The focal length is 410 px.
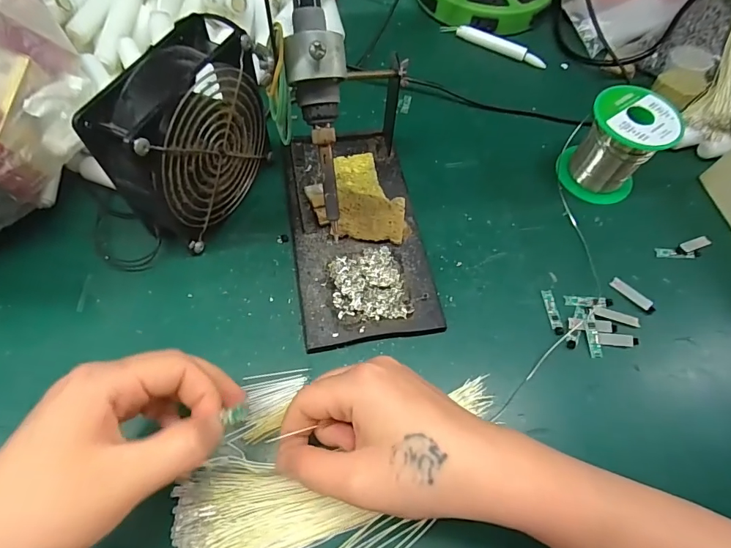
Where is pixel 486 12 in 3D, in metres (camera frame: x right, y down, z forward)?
(0.128, -0.275, 0.436)

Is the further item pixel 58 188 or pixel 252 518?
pixel 58 188

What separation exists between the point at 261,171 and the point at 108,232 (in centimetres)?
12.8

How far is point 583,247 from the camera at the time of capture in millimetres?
342

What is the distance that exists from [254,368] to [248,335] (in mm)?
25

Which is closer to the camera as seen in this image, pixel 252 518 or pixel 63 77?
pixel 252 518

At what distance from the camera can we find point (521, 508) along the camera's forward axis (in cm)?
19.0

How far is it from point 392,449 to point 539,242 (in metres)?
0.227

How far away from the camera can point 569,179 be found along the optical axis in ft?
1.222

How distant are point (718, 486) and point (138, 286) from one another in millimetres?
419

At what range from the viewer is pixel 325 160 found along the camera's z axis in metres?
0.229

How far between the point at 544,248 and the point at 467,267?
68 millimetres

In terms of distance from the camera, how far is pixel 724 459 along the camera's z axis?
0.275 metres

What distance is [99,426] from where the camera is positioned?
0.174 m

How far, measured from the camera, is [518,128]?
1.306ft

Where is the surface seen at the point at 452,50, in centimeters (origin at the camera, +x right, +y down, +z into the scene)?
(9.4, -24.1, 44.6)

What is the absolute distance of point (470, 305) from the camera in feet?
1.037

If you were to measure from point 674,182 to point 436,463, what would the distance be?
349mm

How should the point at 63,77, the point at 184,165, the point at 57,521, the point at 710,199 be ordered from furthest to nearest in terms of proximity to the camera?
the point at 710,199
the point at 63,77
the point at 184,165
the point at 57,521

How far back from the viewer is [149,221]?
0.997 feet

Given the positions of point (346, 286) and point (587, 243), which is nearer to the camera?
point (346, 286)

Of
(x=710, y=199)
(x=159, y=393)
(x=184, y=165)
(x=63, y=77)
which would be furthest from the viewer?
(x=710, y=199)

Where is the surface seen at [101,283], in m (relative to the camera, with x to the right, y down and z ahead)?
(-0.195, 0.007, 0.306)
